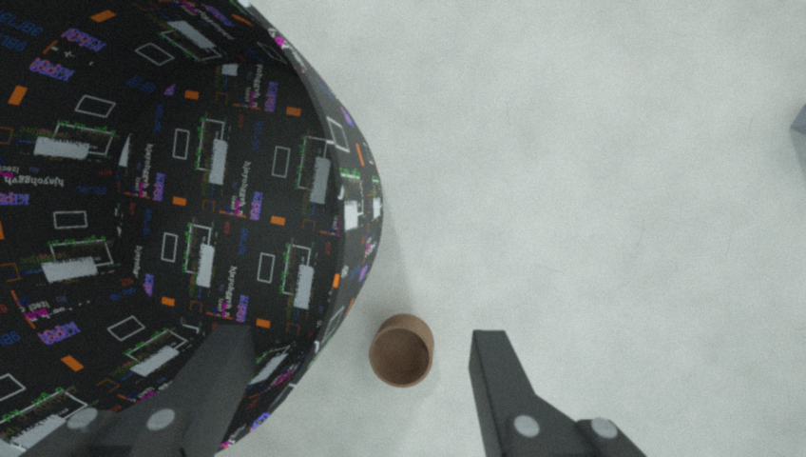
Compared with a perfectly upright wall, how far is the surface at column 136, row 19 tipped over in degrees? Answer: 3
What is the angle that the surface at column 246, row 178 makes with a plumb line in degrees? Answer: 90
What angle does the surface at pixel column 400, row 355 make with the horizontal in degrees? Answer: 0
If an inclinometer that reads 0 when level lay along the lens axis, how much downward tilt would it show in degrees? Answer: 81
